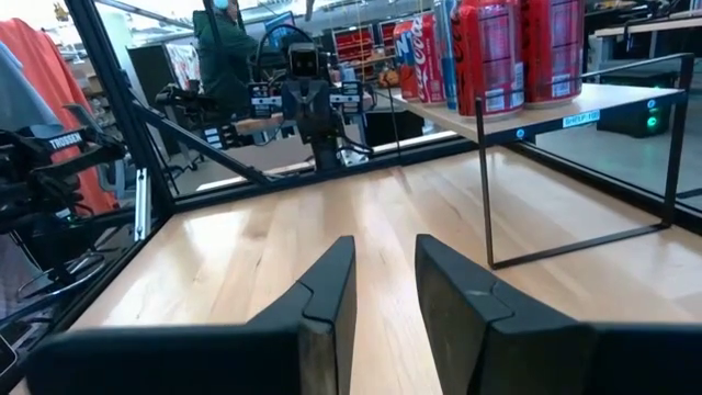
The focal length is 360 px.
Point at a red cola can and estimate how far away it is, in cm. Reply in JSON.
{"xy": [486, 33], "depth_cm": 32.6}
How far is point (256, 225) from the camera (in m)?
0.618
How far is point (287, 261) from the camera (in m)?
0.478
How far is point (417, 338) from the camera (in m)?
0.311
